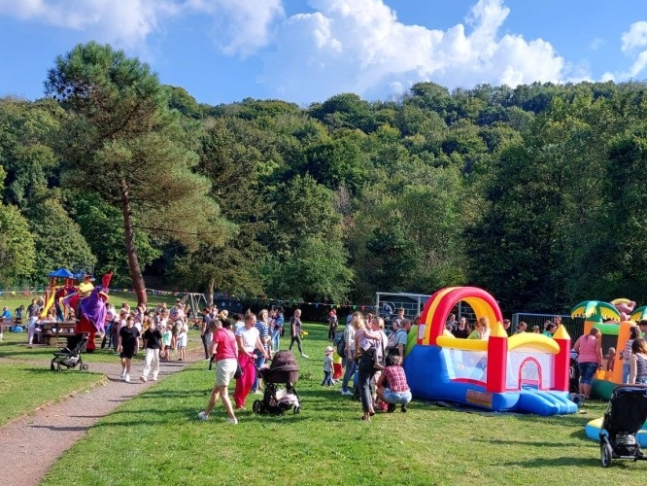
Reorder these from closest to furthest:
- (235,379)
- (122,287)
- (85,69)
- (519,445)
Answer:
1. (519,445)
2. (235,379)
3. (85,69)
4. (122,287)

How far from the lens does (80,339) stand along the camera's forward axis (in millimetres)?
18602

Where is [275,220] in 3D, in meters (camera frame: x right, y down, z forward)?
(-3.74, -1.76, 56.73)

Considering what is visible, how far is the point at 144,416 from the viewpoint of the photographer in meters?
12.0

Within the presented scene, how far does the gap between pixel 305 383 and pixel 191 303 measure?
25.0m

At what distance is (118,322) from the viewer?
22.2m

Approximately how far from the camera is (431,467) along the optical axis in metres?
8.73

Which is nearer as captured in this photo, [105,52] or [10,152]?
[105,52]

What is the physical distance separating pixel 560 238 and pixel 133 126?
24.7 metres

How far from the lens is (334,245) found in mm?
50975

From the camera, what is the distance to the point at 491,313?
15547 millimetres

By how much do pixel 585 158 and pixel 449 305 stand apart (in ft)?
90.2

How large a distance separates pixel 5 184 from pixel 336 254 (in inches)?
1598

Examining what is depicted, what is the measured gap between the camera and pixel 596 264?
34.3m

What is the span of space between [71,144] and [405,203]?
32.9 m

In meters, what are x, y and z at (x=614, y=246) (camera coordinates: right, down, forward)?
(13.68, 0.17, 33.71)

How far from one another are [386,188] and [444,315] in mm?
54231

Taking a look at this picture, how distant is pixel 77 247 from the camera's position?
203 feet

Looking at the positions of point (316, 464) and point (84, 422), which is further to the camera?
point (84, 422)

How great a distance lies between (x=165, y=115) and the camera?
2796 cm

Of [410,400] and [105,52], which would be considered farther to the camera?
[105,52]

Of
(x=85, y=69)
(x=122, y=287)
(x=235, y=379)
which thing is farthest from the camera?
(x=122, y=287)

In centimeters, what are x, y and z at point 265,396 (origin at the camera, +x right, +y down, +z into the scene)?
(-97, 257, 1211)
